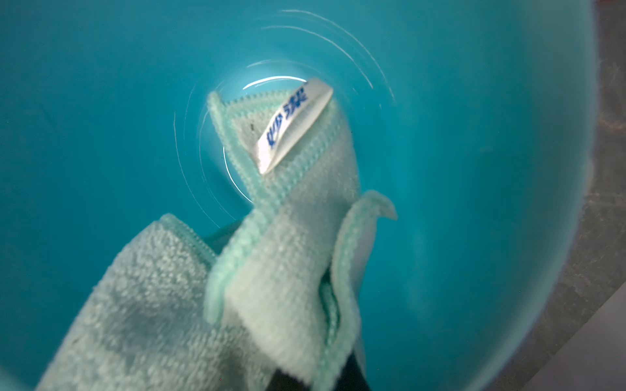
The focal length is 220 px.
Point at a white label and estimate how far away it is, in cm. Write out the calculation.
Position in the image: (298, 111)
Edge pixels: (275, 112), (302, 135)
Size in pixels = √((302 - 275)² + (135 - 112)²) = 35 px
Actual size ≈ 1.1 cm
Distance = focal length × actual size / size in pixels = 220 × 1.1 / 35 = 6.9 cm
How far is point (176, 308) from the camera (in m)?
0.07
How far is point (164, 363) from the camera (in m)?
0.06
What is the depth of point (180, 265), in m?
0.07
